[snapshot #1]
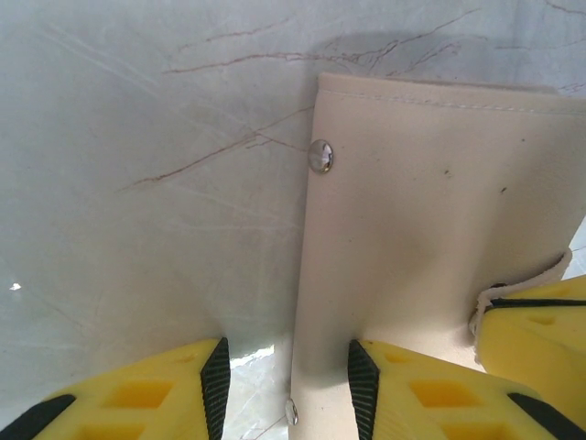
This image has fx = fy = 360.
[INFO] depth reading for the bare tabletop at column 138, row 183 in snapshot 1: 7 centimetres
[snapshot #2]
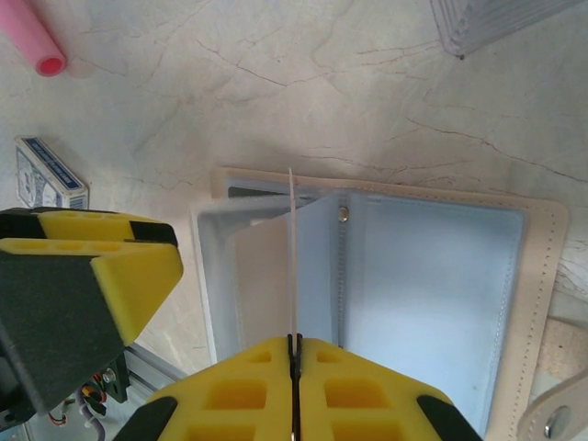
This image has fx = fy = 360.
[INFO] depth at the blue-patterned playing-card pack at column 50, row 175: 29 centimetres
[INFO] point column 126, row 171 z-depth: 25 centimetres
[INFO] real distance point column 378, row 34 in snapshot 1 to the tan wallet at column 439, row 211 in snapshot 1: 4 centimetres
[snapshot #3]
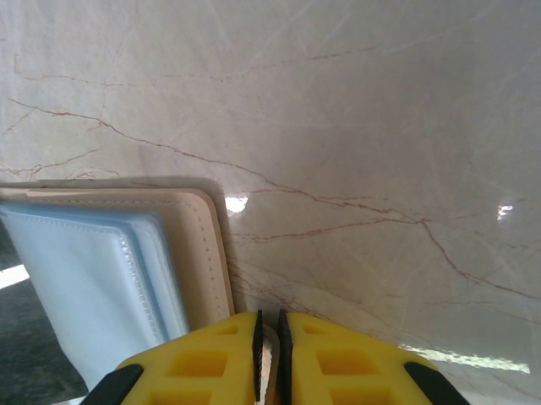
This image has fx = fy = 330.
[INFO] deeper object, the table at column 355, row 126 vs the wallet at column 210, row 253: The wallet
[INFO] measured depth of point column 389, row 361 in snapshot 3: 6 centimetres
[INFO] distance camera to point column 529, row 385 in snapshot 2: 13 centimetres
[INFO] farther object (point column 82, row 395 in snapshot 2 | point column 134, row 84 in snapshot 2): Point column 82, row 395 in snapshot 2
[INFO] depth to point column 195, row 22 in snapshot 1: 6 centimetres
